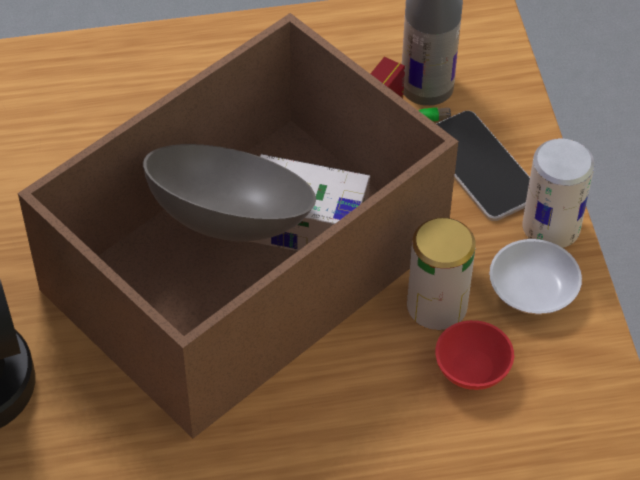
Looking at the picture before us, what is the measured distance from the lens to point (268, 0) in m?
3.130

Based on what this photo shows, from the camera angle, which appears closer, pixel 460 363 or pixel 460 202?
pixel 460 363

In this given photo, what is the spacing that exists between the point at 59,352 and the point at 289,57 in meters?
0.425

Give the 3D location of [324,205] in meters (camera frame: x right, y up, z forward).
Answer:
(0.005, 0.038, 1.799)

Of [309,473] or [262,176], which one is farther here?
[262,176]

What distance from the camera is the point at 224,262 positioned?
1.832 m

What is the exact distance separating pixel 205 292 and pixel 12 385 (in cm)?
24.1

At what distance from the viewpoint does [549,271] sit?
5.986ft

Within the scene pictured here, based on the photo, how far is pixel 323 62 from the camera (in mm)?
1823

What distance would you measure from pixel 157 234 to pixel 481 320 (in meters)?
0.378

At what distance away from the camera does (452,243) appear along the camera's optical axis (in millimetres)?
1700

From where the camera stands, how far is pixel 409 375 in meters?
1.746

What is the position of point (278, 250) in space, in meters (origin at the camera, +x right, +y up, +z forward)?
(-0.047, -0.012, 1.842)

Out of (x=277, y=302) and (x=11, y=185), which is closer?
(x=277, y=302)

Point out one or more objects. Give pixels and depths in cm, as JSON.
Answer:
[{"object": "can", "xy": [558, 191], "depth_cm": 176.3}]

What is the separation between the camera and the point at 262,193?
180.4cm

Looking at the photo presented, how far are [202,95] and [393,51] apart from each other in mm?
336

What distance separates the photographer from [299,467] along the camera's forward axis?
1678mm
